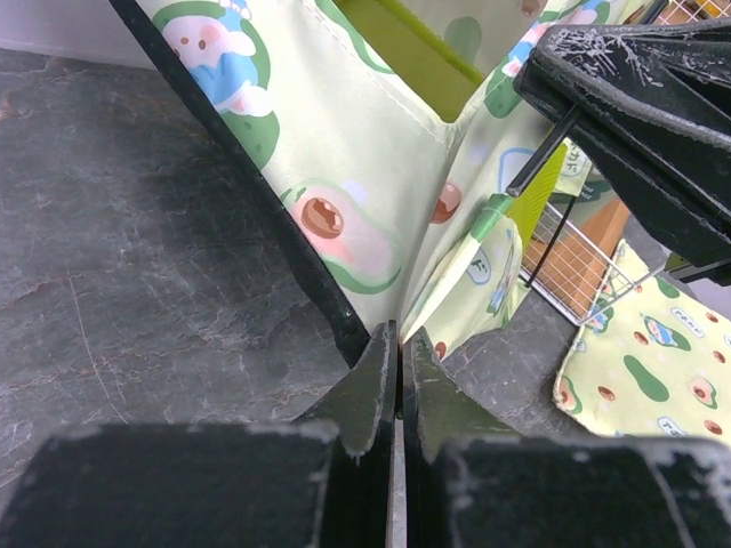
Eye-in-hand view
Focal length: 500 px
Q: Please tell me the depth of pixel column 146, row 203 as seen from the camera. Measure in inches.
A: 14.8in
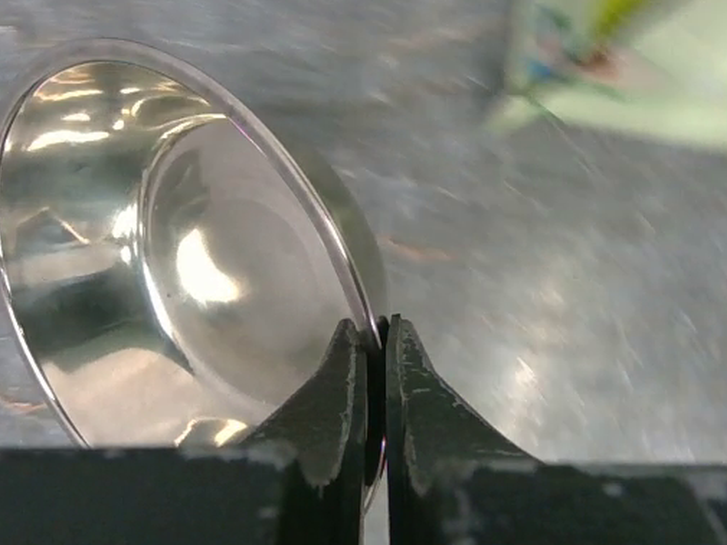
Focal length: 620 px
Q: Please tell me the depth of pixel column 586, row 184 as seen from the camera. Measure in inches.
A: 10.6in
